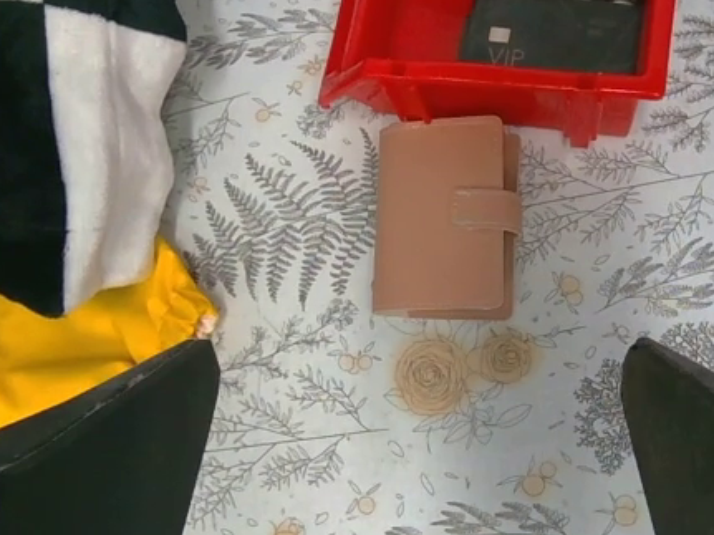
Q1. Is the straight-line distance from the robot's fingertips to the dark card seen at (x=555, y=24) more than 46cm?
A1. no

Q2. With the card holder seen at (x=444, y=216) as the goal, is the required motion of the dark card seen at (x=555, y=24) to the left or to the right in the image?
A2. left

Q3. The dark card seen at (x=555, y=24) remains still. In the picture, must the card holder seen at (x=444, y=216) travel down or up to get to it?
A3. up

